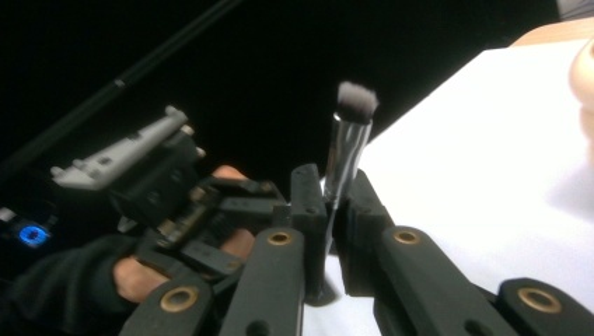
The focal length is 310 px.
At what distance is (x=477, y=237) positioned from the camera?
0.830ft

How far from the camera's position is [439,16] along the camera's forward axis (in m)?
1.083

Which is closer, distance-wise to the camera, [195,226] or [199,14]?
[195,226]

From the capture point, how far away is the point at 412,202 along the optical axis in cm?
33.0

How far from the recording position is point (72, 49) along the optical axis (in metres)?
0.890

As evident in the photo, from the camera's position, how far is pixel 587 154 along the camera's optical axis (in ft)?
0.826

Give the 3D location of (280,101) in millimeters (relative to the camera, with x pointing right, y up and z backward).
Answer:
(-53, 226, -1039)

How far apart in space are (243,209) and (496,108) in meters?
0.344

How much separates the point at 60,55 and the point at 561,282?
117.8cm

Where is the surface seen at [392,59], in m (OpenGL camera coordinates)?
(0.344, 0.387, -1.084)

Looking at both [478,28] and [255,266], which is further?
[478,28]

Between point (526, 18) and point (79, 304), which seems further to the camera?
point (526, 18)

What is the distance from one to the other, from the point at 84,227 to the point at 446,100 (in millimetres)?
1110

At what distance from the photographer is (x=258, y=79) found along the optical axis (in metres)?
1.004

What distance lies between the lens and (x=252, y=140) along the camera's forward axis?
1.052 meters

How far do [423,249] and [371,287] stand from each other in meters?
0.020

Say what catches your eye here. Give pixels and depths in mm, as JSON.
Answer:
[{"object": "thin black-handled makeup brush", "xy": [348, 147], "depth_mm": 71}]

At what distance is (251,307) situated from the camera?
0.164 ft
